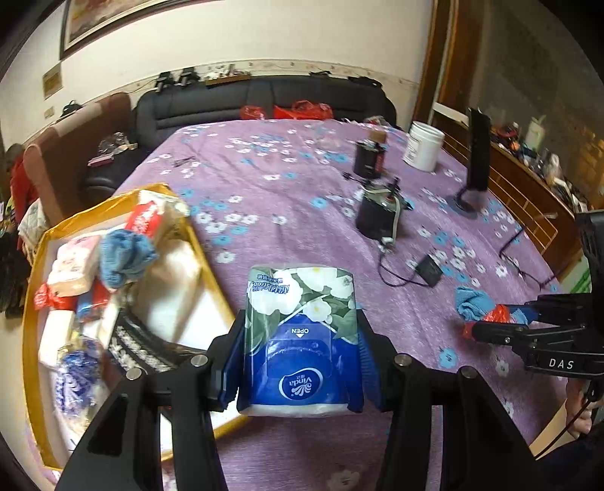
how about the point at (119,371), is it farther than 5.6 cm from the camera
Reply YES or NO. YES
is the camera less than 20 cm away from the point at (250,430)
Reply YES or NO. YES
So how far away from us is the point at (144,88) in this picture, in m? ~1.082 m
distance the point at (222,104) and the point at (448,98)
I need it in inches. ~58.4 in
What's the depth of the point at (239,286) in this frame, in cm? ~23.1 cm
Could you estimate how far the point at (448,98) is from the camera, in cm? ~105.3 cm
